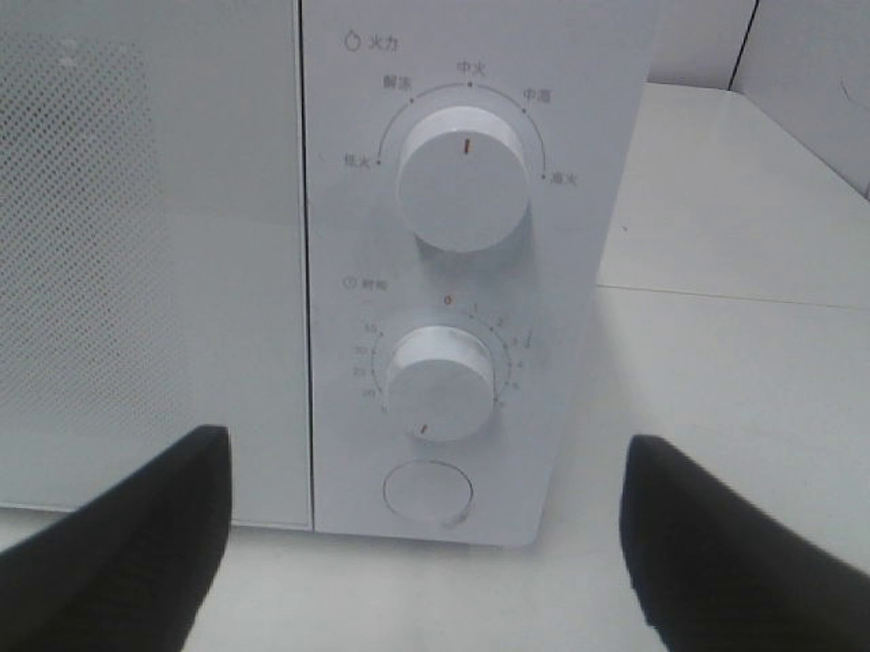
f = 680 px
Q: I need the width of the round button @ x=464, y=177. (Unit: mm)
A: 35 mm
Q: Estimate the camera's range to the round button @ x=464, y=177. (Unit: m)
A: 0.184 m
